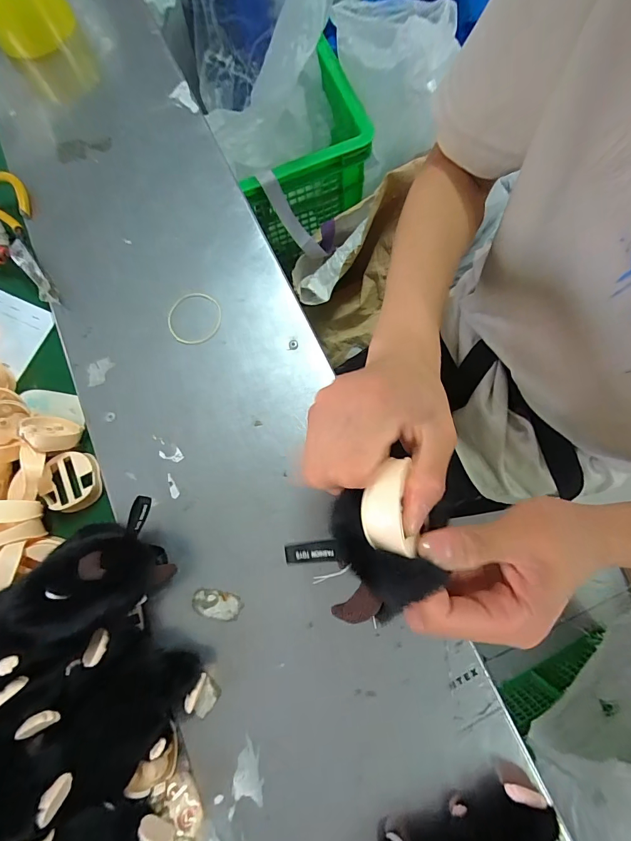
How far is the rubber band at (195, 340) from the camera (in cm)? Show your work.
Endpoints: (166, 319), (222, 319)
True size ≈ 5.6 cm
Size in pixels = 222 - 166 = 56 px
Focal length ≈ 380 px
Distance from the camera = focal length * true size / size in pixels = 380 * 5.6 / 56 = 38.0 cm
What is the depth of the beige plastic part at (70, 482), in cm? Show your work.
Endpoints: (39, 483), (102, 483)
True size ≈ 6.1 cm
Size in pixels = 102 - 39 = 63 px
Distance from the camera = focal length * true size / size in pixels = 380 * 6.1 / 63 = 36.8 cm
